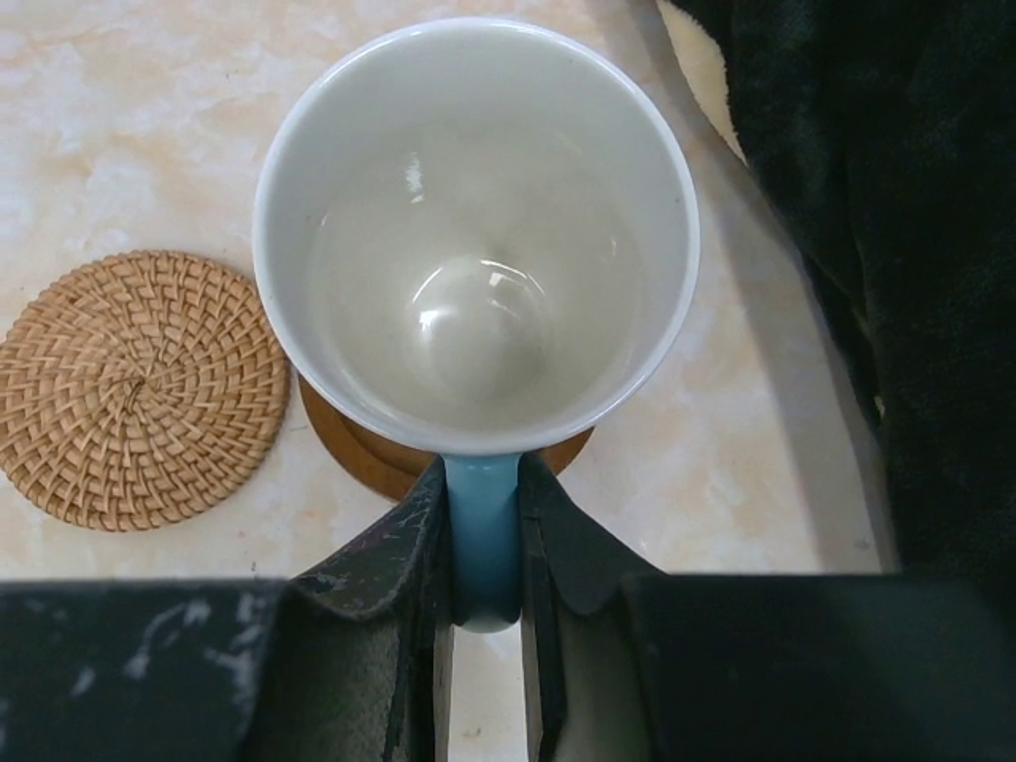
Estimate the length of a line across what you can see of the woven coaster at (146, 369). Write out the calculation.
True size ≈ 9.8 cm
Edge pixels: (144, 251), (144, 527)
Size in pixels = 527 - 251 = 276 px
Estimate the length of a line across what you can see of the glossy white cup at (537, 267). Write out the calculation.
True size ≈ 7.8 cm
Edge pixels: (328, 403), (687, 171)
Size in pixels = √((687 - 328)² + (403 - 171)²) = 427 px
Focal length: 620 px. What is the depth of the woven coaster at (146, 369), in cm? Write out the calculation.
Depth = focal length · true size / size in pixels = 620 · 9.8 / 276 = 22.0 cm
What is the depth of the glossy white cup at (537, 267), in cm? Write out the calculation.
Depth = focal length · true size / size in pixels = 620 · 7.8 / 427 = 11.3 cm
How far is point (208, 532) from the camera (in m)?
0.206
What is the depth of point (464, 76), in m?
0.122
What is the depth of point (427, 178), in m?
0.140
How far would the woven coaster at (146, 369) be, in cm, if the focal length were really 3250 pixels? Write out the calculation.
Depth = focal length · true size / size in pixels = 3250 · 9.8 / 276 = 115.4 cm
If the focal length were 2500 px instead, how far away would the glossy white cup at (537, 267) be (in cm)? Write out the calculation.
Depth = focal length · true size / size in pixels = 2500 · 7.8 / 427 = 45.7 cm
